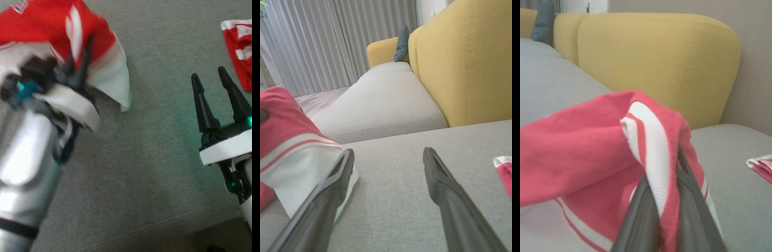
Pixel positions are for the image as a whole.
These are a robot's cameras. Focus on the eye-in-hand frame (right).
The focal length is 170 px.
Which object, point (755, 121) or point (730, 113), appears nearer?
point (755, 121)

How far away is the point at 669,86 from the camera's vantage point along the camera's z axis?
0.548 m

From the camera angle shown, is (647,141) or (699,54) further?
(699,54)

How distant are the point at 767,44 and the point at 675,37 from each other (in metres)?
0.319

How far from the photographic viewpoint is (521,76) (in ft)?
2.272

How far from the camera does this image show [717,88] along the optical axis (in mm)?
614

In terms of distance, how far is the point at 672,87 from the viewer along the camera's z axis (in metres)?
0.544

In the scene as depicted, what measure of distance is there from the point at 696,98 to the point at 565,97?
0.423 metres

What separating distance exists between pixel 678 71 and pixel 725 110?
321 mm

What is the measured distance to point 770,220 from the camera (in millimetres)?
218

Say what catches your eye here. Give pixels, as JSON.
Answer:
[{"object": "garment", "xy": [564, 139]}]

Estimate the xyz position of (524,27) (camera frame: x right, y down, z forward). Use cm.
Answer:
(-133.5, -108.6, 202.0)

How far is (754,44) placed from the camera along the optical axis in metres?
0.568

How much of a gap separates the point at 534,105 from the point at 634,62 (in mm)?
362

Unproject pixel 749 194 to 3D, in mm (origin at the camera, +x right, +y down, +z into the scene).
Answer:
(169, 114, 258)

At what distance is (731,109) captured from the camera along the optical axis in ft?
2.241

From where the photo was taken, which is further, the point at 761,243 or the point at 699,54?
the point at 699,54

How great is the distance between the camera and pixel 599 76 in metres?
0.965
